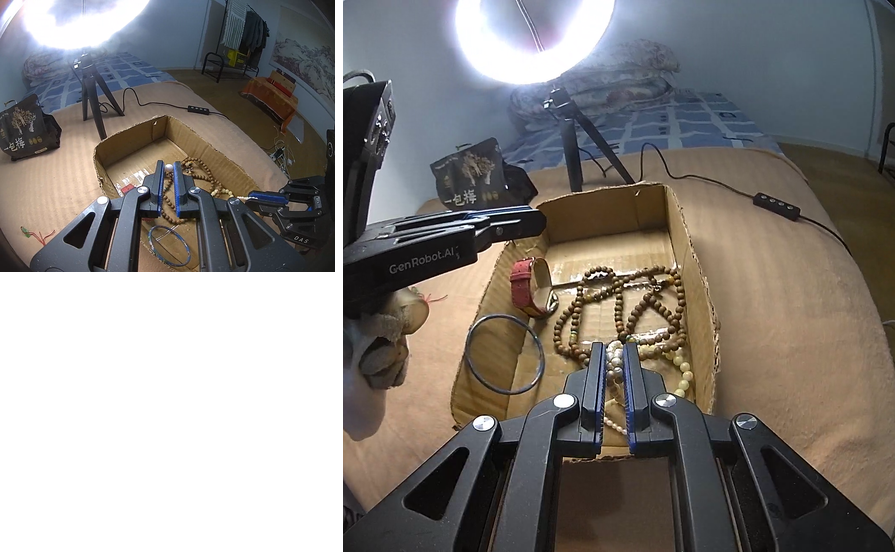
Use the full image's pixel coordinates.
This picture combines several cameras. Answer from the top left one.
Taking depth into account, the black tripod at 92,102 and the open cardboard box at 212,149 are 0.250 m apart.
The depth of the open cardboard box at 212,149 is 0.217 m.
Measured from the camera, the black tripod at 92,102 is 0.227 m away.
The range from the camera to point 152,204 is 0.070 m.
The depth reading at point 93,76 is 0.211 m.
